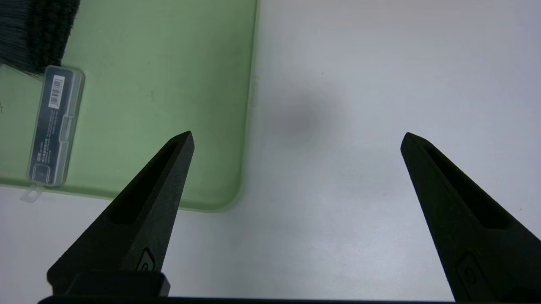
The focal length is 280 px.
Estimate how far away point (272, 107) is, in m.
0.274
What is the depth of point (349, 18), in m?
0.266
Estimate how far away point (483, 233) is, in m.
0.070
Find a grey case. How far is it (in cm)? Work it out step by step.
Position in the image: (53, 126)
Endpoints: (45, 186), (66, 67)
Apparent size = sqrt((66 - 45)^2 + (186 - 67)^2) = 121 px
Real size ≈ 12.7 cm
Depth = focal length * real size / apparent size = 280 * 12.7 / 121 = 29.4 cm
